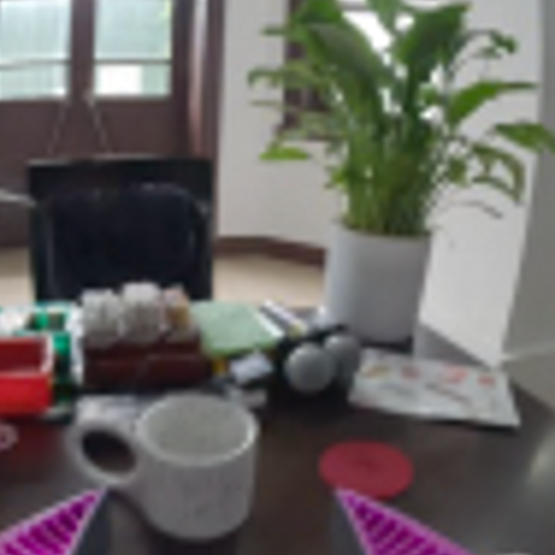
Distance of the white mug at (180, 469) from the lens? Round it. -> Approximately 34 cm.
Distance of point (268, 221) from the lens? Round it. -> Approximately 386 cm.
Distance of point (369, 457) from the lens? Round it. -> Approximately 49 cm.
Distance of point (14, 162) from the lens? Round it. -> Approximately 322 cm.
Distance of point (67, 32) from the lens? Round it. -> Approximately 309 cm.
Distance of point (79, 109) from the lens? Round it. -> Approximately 330 cm.
